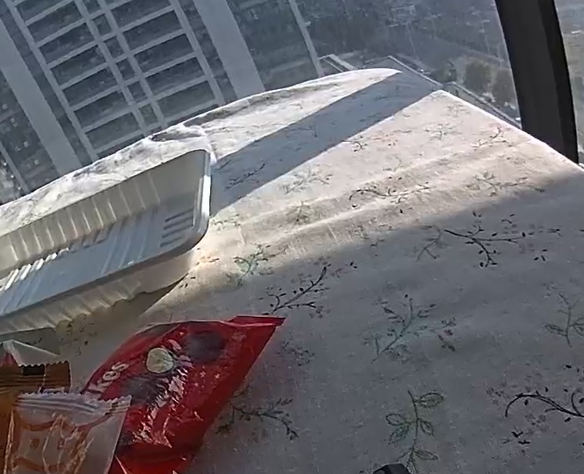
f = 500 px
<question>Depth reading at the spot at pixel (143, 273) (mm)?</question>
<answer>293 millimetres.</answer>
<question>Which of these is closer to the viewer: the spot at pixel (125, 117) or the spot at pixel (446, 207)?</question>
<answer>The spot at pixel (446, 207).</answer>
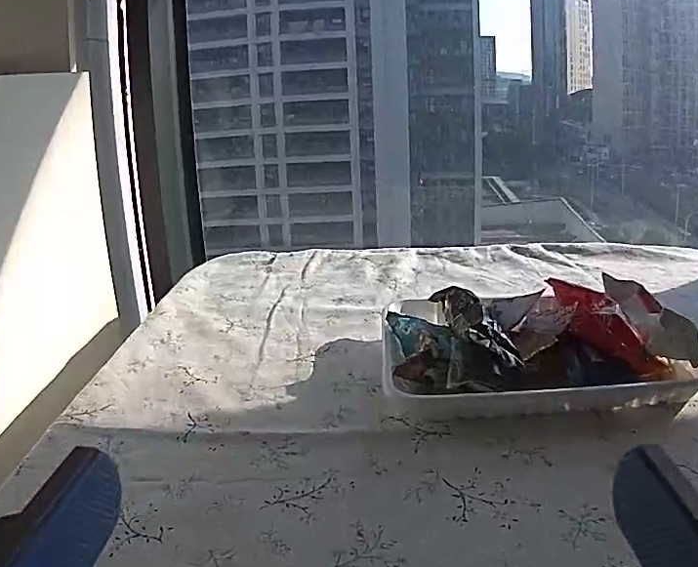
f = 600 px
<question>Depth reading at the spot at pixel (95, 261) (mm)?</question>
<answer>731 millimetres.</answer>
<question>Which of these is closer to the viewer: the spot at pixel (639, 147) or the spot at pixel (471, 436)?</question>
<answer>The spot at pixel (471, 436).</answer>
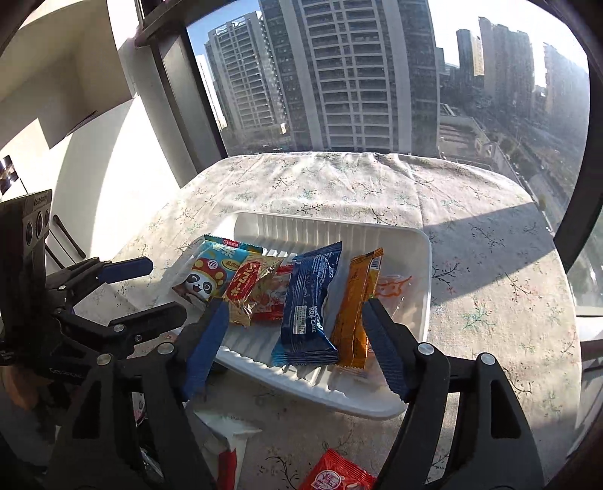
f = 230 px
<question>Depth reading at the spot at pixel (375, 153) (mm)?</question>
<answer>443 millimetres.</answer>
<question>Which of these is closer to the viewer: the spot at pixel (223, 184) or the spot at pixel (355, 293)?</question>
<answer>The spot at pixel (355, 293).</answer>
